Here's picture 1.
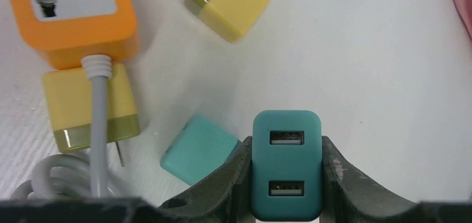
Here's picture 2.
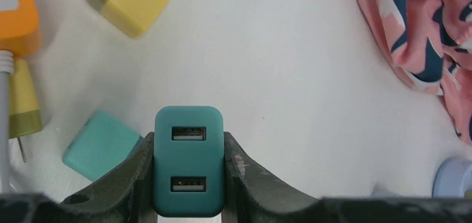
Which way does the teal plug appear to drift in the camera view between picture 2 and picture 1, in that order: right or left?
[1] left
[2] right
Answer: [2]
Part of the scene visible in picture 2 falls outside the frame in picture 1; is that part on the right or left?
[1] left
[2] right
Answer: [2]
